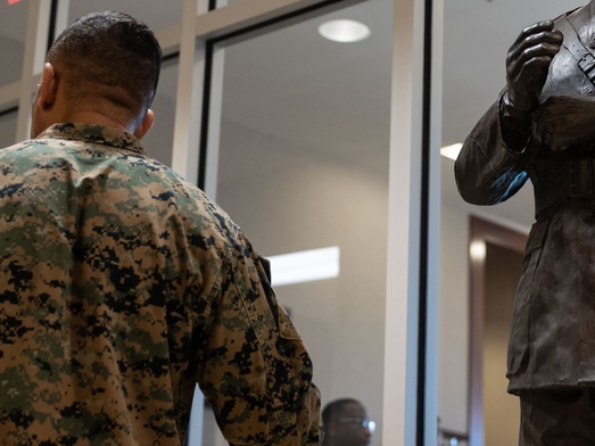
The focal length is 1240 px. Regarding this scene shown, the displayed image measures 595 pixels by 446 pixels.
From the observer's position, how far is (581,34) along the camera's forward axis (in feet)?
8.19

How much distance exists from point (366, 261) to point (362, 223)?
0.43ft

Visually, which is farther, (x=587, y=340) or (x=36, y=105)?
(x=587, y=340)

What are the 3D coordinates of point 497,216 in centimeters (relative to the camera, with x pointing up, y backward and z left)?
(2, -408, -65)

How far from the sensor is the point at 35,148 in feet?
5.19

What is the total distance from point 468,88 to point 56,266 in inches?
108

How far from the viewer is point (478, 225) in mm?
4098

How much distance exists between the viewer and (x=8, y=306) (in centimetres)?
147

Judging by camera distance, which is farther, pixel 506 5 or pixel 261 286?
pixel 506 5

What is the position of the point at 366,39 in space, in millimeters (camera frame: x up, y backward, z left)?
(658, -4462, -248)

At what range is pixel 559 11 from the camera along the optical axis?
12.8 feet

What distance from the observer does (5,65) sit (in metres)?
5.92

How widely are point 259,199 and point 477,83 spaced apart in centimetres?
105

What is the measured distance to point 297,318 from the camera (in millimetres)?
4480

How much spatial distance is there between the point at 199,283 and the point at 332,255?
289 cm

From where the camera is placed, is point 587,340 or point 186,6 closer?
point 587,340

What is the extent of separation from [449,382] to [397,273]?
0.41m

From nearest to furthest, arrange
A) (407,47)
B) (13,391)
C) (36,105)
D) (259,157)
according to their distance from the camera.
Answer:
(13,391)
(36,105)
(407,47)
(259,157)

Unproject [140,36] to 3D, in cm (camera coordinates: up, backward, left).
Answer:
(25, -169, 21)

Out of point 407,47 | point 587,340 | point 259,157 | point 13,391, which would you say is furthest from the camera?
point 259,157

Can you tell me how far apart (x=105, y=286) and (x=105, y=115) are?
0.88 ft

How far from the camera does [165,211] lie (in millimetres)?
1579

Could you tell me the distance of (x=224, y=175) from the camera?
4.79 meters
